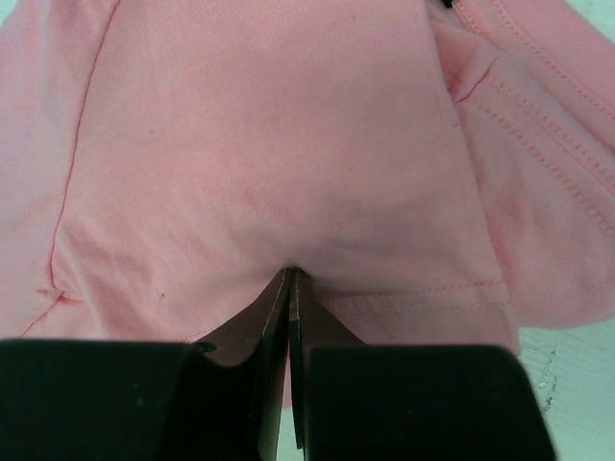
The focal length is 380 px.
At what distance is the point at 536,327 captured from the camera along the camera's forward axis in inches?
4.90

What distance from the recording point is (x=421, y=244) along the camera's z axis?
0.120 metres

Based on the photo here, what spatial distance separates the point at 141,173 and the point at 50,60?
0.060 metres

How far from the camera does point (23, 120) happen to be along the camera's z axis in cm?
16.5

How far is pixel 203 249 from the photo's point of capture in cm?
14.7

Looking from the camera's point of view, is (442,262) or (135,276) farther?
(135,276)

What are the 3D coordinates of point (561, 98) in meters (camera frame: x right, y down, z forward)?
(0.071, -0.038, 0.104)

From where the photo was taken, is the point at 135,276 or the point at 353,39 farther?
the point at 135,276

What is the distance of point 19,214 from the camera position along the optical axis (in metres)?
0.175

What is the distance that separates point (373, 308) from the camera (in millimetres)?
134

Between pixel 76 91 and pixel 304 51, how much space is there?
0.098 metres

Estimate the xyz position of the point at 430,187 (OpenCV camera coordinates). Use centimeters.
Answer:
(3.8, -1.5, 11.5)

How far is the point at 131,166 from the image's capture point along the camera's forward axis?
15.1cm

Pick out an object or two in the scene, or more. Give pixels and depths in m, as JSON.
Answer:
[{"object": "pink t-shirt", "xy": [260, 144], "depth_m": 0.131}]

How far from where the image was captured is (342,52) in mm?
117

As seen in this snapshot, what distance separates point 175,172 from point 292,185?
50 mm

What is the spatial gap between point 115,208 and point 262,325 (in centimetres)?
10.2

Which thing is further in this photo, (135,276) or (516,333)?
(135,276)
